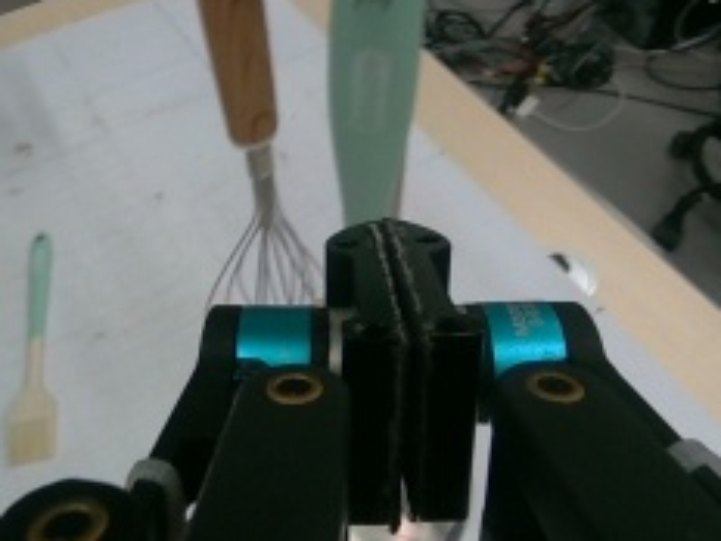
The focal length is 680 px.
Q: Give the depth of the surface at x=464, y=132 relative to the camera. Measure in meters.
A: Maybe 0.666 m.
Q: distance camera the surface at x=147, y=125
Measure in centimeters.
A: It's roughly 64.6 cm from the lens.
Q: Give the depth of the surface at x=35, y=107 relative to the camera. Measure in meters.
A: The depth is 0.660 m.
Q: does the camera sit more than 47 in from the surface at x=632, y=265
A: nope
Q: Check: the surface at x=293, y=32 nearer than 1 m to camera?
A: yep
